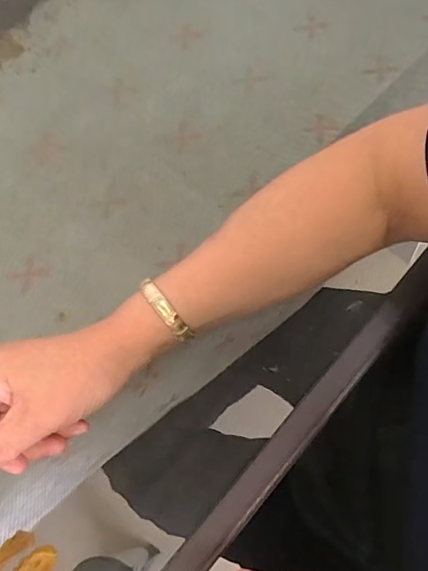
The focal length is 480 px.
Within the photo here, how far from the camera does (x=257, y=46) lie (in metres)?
0.486

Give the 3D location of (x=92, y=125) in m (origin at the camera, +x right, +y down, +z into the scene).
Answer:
(-0.103, -0.137, 0.472)

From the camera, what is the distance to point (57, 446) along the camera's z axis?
1.067 ft

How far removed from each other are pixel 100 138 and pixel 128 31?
132 mm

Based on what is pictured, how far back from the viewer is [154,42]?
508mm

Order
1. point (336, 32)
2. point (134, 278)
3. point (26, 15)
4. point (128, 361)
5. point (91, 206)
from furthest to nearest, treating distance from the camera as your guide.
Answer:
1. point (26, 15)
2. point (336, 32)
3. point (91, 206)
4. point (134, 278)
5. point (128, 361)

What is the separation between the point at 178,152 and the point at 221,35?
0.140 metres

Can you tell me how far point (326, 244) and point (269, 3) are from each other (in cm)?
30.3

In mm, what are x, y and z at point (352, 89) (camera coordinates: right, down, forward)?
(129, -174, 452)

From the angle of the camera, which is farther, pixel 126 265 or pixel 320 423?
pixel 126 265

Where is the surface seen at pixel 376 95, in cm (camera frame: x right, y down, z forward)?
(15.1, -16.9, 44.9)

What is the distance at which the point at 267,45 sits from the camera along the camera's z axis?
487mm

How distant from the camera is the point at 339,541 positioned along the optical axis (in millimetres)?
391

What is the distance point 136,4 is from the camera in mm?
534

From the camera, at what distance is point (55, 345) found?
315mm

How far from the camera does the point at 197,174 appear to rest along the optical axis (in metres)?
0.431

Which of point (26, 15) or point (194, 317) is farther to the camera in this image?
point (26, 15)

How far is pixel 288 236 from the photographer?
12.36 inches

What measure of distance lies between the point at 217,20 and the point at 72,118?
171 mm

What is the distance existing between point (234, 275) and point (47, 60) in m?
0.325

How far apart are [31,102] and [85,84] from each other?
0.051 meters

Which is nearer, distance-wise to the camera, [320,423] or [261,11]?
[320,423]

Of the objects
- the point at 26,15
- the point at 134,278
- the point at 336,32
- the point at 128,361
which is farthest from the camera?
the point at 26,15
